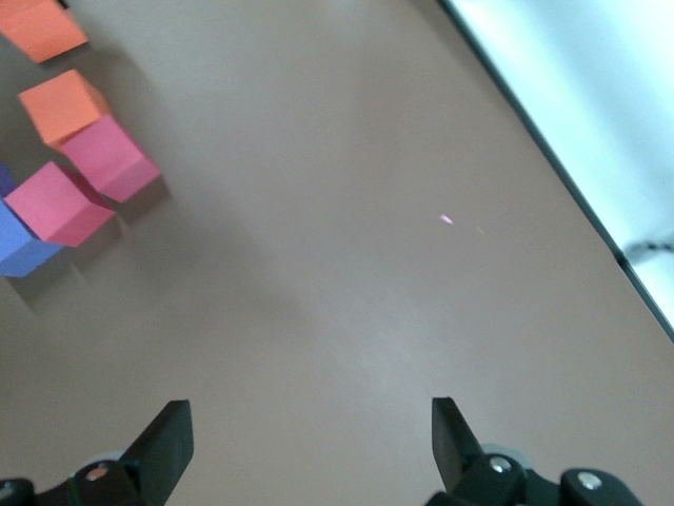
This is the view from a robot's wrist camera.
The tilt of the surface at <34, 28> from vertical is 7 deg.
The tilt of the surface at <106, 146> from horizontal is 3 deg.
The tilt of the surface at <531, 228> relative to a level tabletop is 0 deg.
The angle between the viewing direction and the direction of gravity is 6 deg.
